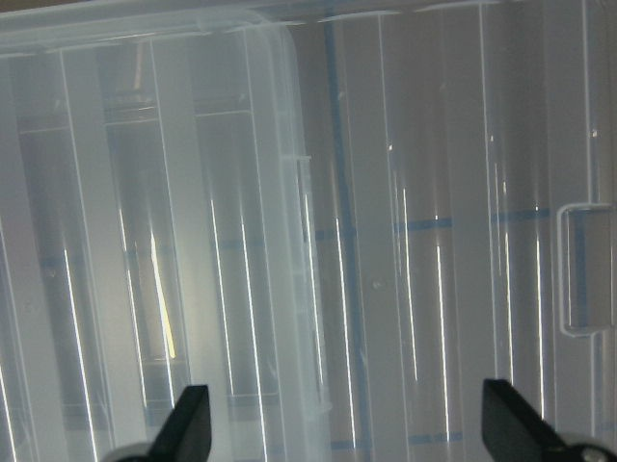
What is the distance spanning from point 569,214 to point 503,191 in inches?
2.86

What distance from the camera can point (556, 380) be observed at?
48.7 centimetres

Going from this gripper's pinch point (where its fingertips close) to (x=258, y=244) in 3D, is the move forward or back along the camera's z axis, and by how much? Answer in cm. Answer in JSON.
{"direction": "forward", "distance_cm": 31.9}

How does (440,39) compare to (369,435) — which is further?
(369,435)

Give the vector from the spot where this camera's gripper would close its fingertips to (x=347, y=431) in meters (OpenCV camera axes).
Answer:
(0.030, 0.168, 0.342)

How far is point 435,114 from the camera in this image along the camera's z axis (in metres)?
0.458

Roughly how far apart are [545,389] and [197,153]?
1.490ft

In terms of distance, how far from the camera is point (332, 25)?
451 mm

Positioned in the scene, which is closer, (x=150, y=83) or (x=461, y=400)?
(x=150, y=83)

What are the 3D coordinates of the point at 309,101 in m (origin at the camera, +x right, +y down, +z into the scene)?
(-0.001, -0.133, 0.461)

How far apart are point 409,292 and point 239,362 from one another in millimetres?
201

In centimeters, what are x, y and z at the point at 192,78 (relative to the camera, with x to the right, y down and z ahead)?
(-12.1, -15.7, 46.1)

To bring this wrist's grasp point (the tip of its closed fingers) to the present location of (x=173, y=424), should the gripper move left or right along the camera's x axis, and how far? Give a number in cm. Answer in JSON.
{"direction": "left", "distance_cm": 4.9}

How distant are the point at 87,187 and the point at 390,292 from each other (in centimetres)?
34.3

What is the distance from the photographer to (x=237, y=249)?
481mm

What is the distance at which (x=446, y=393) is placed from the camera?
0.494 meters

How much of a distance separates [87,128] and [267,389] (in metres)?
0.341

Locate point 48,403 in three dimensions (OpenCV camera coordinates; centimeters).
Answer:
(-29.7, 19.7, 50.7)

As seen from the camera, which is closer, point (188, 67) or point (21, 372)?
point (188, 67)

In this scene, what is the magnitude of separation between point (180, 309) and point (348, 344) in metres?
0.187

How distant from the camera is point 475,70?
17.78 inches

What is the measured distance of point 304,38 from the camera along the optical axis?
45.3 centimetres

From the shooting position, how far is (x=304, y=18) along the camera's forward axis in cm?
45.1

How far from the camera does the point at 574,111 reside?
452mm

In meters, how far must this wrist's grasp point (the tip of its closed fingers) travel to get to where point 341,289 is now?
0.324
